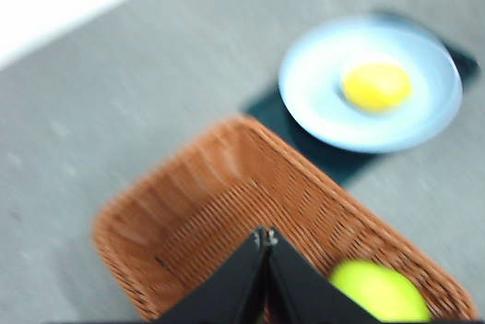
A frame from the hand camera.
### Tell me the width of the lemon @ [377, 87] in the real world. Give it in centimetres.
7.3 cm.

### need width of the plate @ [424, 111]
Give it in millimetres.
208 mm.

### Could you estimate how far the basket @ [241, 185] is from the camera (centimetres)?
45.9 cm.

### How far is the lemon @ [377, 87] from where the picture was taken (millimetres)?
460 mm.

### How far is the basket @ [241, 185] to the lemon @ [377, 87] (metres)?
0.184 m.

